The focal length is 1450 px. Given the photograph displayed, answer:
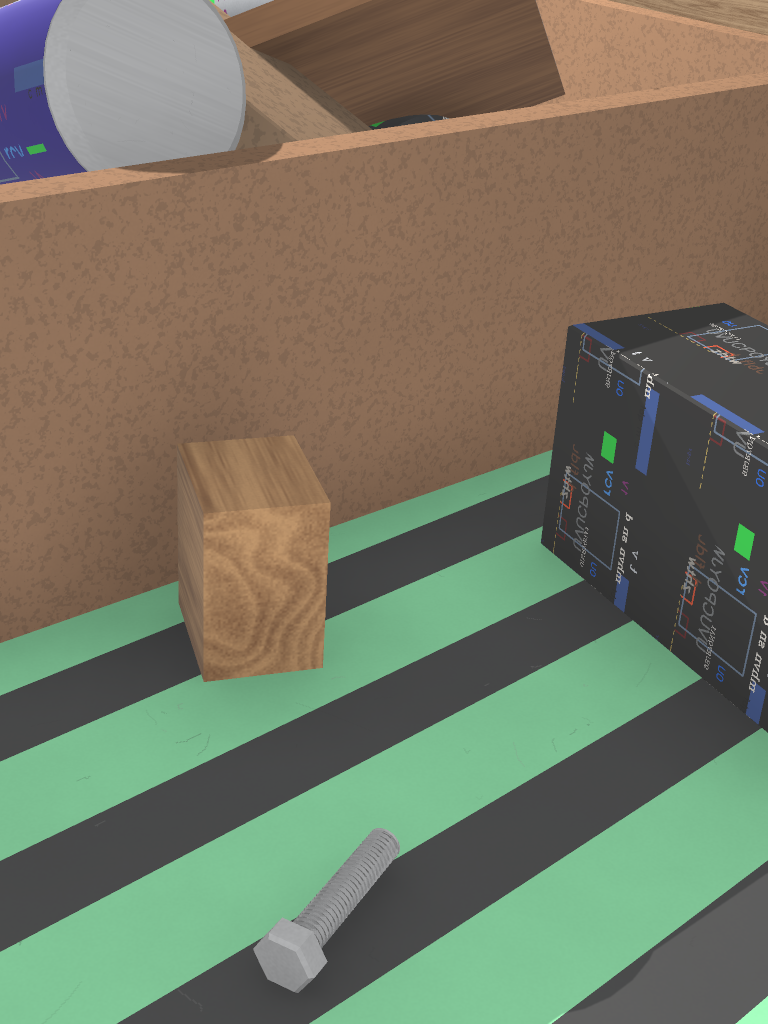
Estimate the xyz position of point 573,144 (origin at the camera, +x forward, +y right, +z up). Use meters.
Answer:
(0.461, 0.060, 0.117)

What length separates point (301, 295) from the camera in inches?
16.21

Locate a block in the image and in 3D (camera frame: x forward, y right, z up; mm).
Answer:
[252, 556], at (367, -33, -11)

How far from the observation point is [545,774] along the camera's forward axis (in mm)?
355

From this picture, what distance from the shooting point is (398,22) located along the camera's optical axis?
54.1 cm

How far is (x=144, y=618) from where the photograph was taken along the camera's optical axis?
40.6cm

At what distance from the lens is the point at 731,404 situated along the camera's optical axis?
1.234ft

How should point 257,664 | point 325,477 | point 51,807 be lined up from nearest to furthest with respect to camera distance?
point 51,807 → point 257,664 → point 325,477

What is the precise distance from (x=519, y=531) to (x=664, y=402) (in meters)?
0.089

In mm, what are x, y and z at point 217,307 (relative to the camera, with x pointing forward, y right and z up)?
(394, -45, 56)

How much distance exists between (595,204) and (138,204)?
177 mm

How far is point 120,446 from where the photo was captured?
0.391 meters

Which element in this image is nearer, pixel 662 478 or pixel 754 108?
pixel 662 478

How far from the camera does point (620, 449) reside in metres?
0.409

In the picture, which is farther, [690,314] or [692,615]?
[690,314]

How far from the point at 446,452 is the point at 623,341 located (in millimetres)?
89

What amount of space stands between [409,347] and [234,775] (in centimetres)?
15.9

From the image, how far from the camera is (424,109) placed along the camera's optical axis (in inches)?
23.95
